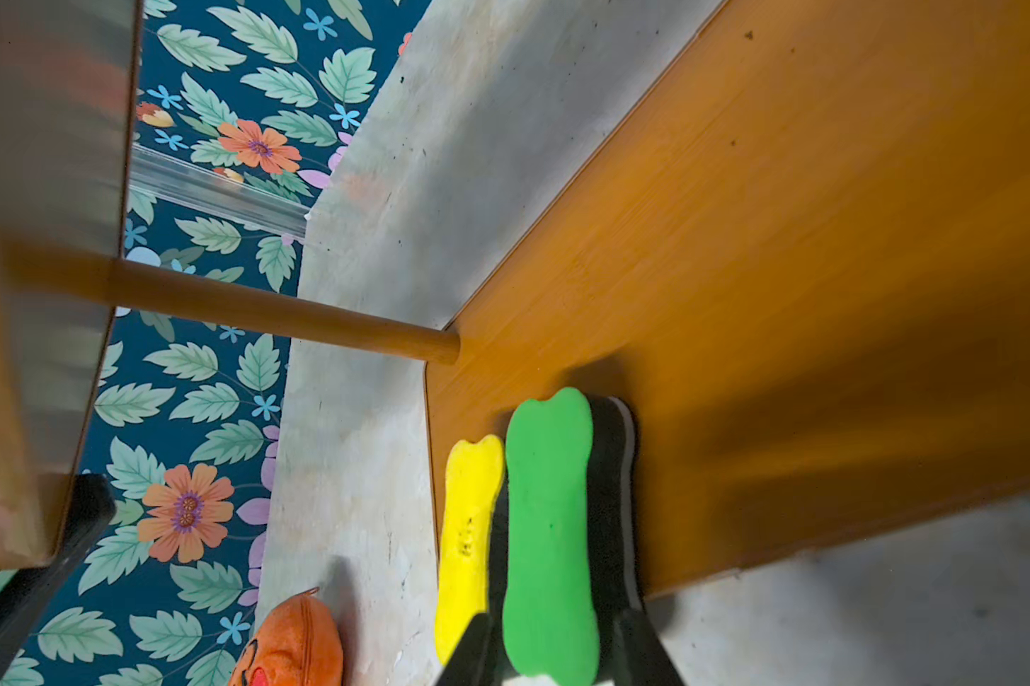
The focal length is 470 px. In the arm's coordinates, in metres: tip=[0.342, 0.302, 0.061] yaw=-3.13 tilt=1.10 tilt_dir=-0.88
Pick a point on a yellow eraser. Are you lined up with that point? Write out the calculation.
Yellow eraser: at (466, 541)
Going straight down, the gripper lands at: (693, 611)
Gap right in the image ≈ -0.066 m
Gap up in the image ≈ 0.015 m
Image right, in the arm's axes = (cos(yaw), sin(yaw)) = (cos(-3.13), sin(-3.13)) = (-1.000, -0.012)
Image up, in the arm's axes = (-sin(yaw), cos(yaw)) = (0.012, -1.000)
Move = gap right · image right + gap up · image up = -0.066 · (-1.000, -0.012) + 0.015 · (0.012, -1.000) = (0.066, -0.014) m
New position = tip + move = (0.342, 0.302) + (0.066, -0.014) = (0.408, 0.288) m
Length of the move = √(0.066² + (-0.014)²) = 0.067 m
Lined up (within 0.02 m)? 0.067 ≥ 0.02, so no
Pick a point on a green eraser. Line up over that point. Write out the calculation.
Green eraser: at (547, 534)
Going straight down, the gripper lands at: (693, 611)
Gap right in the image ≈ -0.024 m
Gap up in the image ≈ 0.018 m
Image right, in the arm's axes = (cos(yaw), sin(yaw)) = (cos(-3.13), sin(-3.13)) = (-1.000, -0.012)
Image up, in the arm's axes = (-sin(yaw), cos(yaw)) = (0.012, -1.000)
Move = gap right · image right + gap up · image up = -0.024 · (-1.000, -0.012) + 0.018 · (0.012, -1.000) = (0.024, -0.018) m
New position = tip + move = (0.342, 0.302) + (0.024, -0.018) = (0.366, 0.284) m
Length of the move = √(0.024² + (-0.018)²) = 0.030 m
Lined up before moving (within 0.02 m)? 0.030 ≥ 0.02, so no
